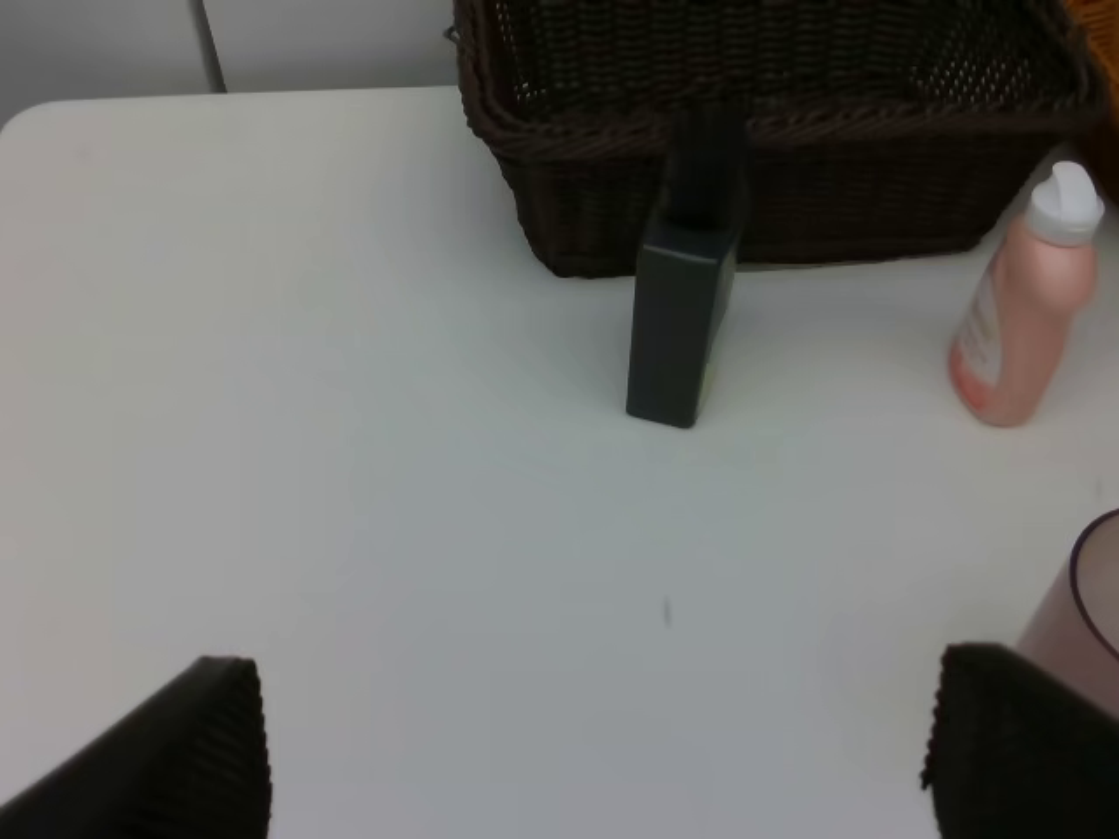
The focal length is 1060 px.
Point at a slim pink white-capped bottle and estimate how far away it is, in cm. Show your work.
Position in the image: (1039, 280)
Edge pixels: (986, 271), (1074, 314)
Apparent size = √((1074 − 986)² + (314 − 271)²) = 98 px
True size ≈ 4.2 cm
Depth = focal length × true size ÷ apparent size = 1060 × 4.2 ÷ 98 = 45.4 cm
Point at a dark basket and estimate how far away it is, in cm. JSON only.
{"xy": [903, 114], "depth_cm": 47.2}
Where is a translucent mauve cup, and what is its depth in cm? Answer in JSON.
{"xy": [1070, 638], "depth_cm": 32.9}
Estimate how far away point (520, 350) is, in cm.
51.6
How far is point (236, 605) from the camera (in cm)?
42.3
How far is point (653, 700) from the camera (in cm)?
39.9
